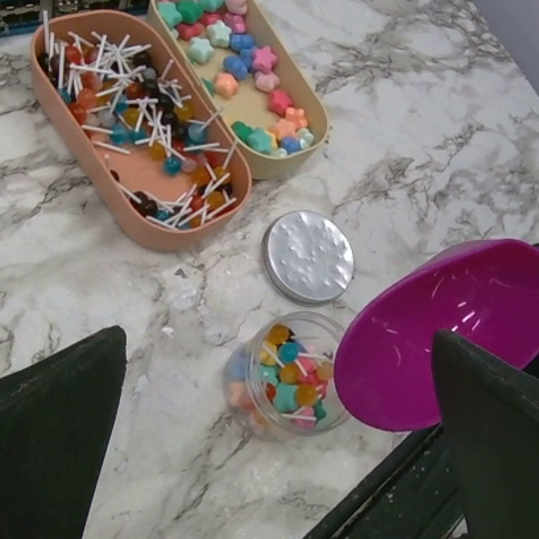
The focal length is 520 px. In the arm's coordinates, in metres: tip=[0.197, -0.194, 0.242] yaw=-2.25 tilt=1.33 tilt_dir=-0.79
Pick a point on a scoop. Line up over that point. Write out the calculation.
Scoop: at (494, 290)
Going straight down, the gripper lands at: (140, 438)
Offset right in the picture ≈ 0.111 m
Offset up in the picture ≈ 0.044 m
Picture right, in the arm's axes = (cos(yaw), sin(yaw)) = (cos(-2.25), sin(-2.25)) = (-0.628, -0.778)
Picture up, in the arm's axes = (-sin(yaw), cos(yaw)) = (0.778, -0.628)
Move = offset right × picture right + offset up × picture up = 0.111 × (-0.628, -0.778) + 0.044 × (0.778, -0.628) = (-0.035, -0.114) m
New position = tip + move = (0.197, -0.194) + (-0.035, -0.114) = (0.162, -0.308) m
Distance to move = √((-0.035)² + (-0.114)²) = 0.119 m
Lined up before moving (within 0.02 m)? 0.119 ≥ 0.02, so no
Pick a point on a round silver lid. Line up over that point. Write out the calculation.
Round silver lid: at (306, 253)
Going straight down, the gripper lands at: (140, 438)
Offset right in the picture ≈ 0.115 m
Offset up in the picture ≈ 0.156 m
Picture right, in the arm's axes = (cos(yaw), sin(yaw)) = (cos(-2.25), sin(-2.25)) = (-0.628, -0.778)
Picture up, in the arm's axes = (-sin(yaw), cos(yaw)) = (0.778, -0.628)
Move = offset right × picture right + offset up × picture up = 0.115 × (-0.628, -0.778) + 0.156 × (0.778, -0.628) = (0.049, -0.187) m
New position = tip + move = (0.197, -0.194) + (0.049, -0.187) = (0.246, -0.381) m
Distance to move = √(0.049² + (-0.187)²) = 0.193 m
Lined up before moving (within 0.02 m)? 0.193 ≥ 0.02, so no
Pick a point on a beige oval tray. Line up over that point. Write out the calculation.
Beige oval tray: at (248, 106)
Going straight down, the gripper lands at: (140, 438)
Offset right in the picture ≈ 0.056 m
Offset up in the picture ≈ 0.293 m
Picture right, in the arm's axes = (cos(yaw), sin(yaw)) = (cos(-2.25), sin(-2.25)) = (-0.628, -0.778)
Picture up, in the arm's axes = (-sin(yaw), cos(yaw)) = (0.778, -0.628)
Move = offset right × picture right + offset up × picture up = 0.056 × (-0.628, -0.778) + 0.293 × (0.778, -0.628) = (0.193, -0.228) m
New position = tip + move = (0.197, -0.194) + (0.193, -0.228) = (0.390, -0.422) m
Distance to move = √(0.193² + (-0.228)²) = 0.299 m
Lined up before moving (within 0.02 m)? 0.299 ≥ 0.02, so no
